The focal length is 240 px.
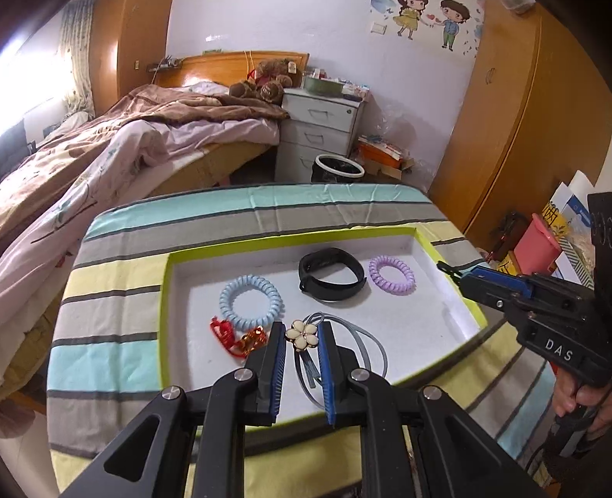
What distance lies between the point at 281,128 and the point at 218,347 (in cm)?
125.7

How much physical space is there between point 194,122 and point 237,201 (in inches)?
28.26

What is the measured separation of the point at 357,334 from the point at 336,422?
0.138 m

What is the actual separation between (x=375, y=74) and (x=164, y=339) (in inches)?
67.55

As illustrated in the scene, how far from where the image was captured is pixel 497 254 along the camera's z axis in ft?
2.612

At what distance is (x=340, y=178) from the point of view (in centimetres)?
103.6

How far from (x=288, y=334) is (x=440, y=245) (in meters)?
0.300

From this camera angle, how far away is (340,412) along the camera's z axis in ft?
0.198

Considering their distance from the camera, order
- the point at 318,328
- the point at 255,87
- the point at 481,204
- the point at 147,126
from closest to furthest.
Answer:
the point at 318,328, the point at 147,126, the point at 481,204, the point at 255,87

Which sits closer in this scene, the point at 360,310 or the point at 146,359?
the point at 146,359

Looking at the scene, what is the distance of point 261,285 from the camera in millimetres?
208

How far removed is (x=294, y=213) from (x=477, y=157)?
1.030 meters

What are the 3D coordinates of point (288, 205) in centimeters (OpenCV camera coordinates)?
(-2.4, -6.0, 32.1)

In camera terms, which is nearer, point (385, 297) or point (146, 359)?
point (146, 359)

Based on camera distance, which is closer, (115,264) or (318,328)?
(318,328)

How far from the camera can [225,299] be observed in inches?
7.57

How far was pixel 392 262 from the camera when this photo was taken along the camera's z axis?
0.859 ft

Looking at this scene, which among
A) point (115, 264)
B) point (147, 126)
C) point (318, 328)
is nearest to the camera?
point (318, 328)

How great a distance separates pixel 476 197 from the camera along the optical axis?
2.599 ft

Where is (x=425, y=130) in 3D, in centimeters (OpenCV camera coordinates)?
(80.4, -81.8, 132.5)

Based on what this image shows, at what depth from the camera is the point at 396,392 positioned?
6.9cm

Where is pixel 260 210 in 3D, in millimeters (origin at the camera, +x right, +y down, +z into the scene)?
(-58, -51, 304)

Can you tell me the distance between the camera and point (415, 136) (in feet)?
4.503
